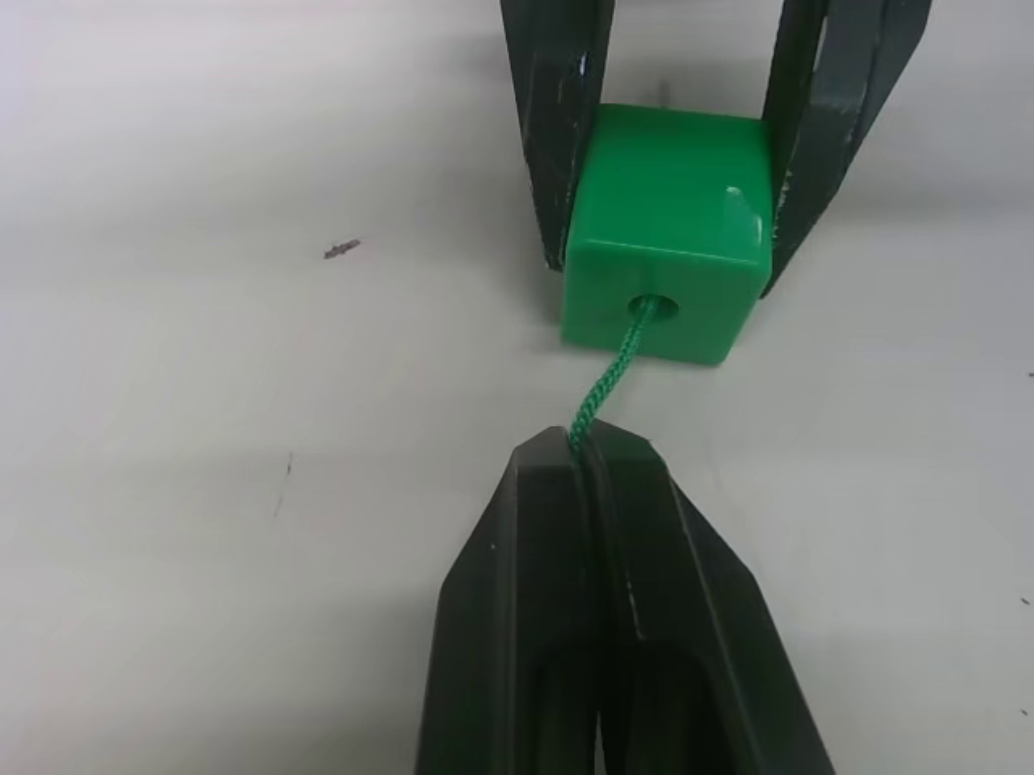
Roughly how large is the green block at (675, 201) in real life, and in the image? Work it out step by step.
Actual size ≈ 3.7 cm
Edges: (655, 354), (687, 114)
Size in pixels = √((687 - 655)² + (354 - 114)²) = 242 px
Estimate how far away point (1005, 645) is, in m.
0.086
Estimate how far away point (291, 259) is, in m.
0.126
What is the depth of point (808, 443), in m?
0.101
